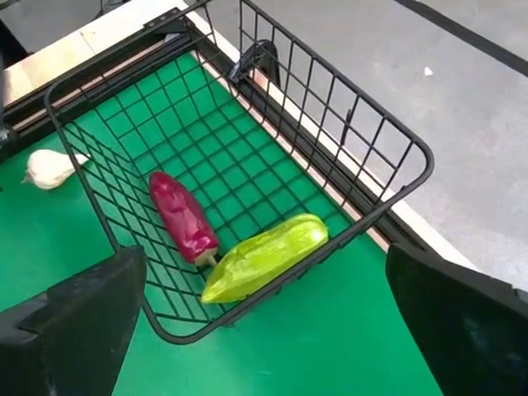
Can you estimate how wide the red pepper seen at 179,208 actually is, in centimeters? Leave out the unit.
4.0
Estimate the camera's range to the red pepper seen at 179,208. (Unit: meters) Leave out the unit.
0.367
